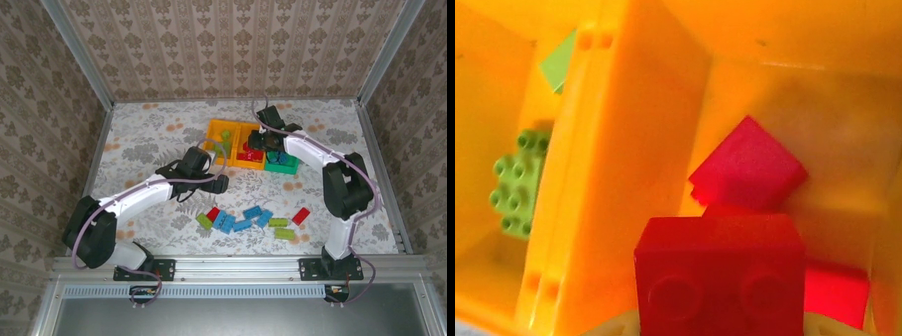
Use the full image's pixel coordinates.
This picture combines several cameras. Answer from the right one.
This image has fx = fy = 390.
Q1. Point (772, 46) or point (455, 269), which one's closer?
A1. Point (772, 46).

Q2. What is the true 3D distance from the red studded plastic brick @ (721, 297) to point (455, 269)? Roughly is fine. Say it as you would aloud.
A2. Twenty-two centimetres.

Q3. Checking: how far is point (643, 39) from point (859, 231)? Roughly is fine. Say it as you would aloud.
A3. Twelve centimetres.

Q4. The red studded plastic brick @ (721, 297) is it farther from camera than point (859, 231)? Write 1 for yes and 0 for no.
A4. 0

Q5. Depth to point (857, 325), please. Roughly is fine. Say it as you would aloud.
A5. Thirteen centimetres.

